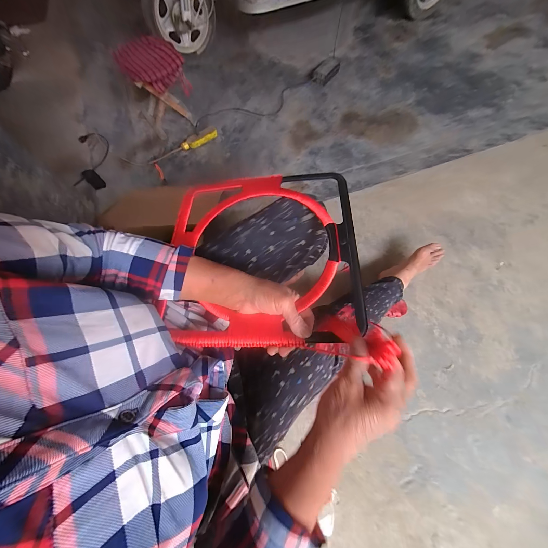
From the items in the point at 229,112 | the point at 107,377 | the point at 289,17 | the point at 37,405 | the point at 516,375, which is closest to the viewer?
the point at 37,405

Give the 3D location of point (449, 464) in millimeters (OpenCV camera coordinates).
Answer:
(489, 529, 646)

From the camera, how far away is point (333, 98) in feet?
4.239

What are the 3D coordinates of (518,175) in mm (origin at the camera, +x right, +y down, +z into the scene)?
(1068, -429, 1017)

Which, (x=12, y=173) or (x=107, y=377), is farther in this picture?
(x=12, y=173)

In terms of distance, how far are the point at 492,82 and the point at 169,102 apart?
177.2cm

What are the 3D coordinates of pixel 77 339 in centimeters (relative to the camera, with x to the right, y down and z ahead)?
(-17.3, 5.7, 20.5)

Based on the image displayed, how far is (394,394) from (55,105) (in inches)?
86.02

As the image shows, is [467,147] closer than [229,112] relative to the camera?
Yes

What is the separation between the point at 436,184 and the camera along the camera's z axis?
99.4cm

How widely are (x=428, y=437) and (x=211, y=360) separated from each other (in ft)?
2.384

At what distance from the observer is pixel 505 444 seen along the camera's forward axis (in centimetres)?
65.9

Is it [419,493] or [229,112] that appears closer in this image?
[419,493]

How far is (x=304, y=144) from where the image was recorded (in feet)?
3.843

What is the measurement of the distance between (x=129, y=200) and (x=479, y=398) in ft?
5.010

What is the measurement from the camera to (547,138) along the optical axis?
110.8 centimetres

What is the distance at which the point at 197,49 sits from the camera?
147.5cm

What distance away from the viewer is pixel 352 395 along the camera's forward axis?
238mm

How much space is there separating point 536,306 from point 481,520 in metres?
0.655

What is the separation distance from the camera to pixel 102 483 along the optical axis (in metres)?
0.180

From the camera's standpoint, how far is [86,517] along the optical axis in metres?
0.165

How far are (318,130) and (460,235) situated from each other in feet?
2.727

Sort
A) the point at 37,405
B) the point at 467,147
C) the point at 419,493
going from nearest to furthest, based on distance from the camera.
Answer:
the point at 37,405 → the point at 419,493 → the point at 467,147
